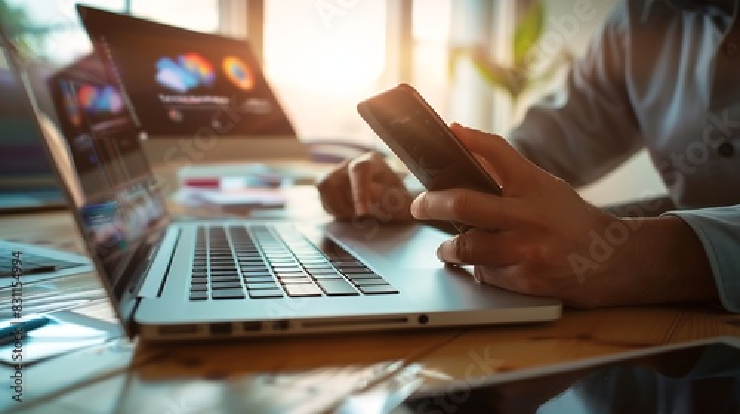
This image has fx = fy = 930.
Find the depth of the laptop keyboard at (274, 266).
A: 0.650 m
B: 0.970 m
A
Find the depth of the smartphone at (424, 141).
A: 0.338 m
B: 0.589 m
B
Find the depth of the laptop screen at (107, 176).
A: 0.691 m
B: 1.143 m
A
